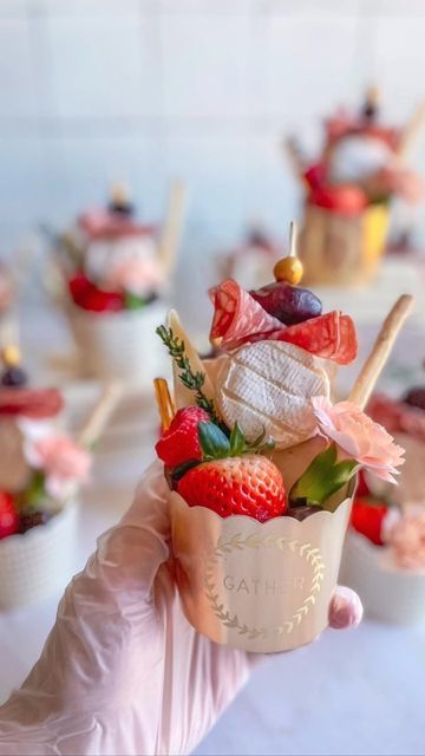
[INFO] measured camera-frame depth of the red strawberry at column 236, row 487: 479 mm
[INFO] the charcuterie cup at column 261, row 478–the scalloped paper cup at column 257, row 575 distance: 40 mm
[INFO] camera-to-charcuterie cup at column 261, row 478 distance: 482 mm
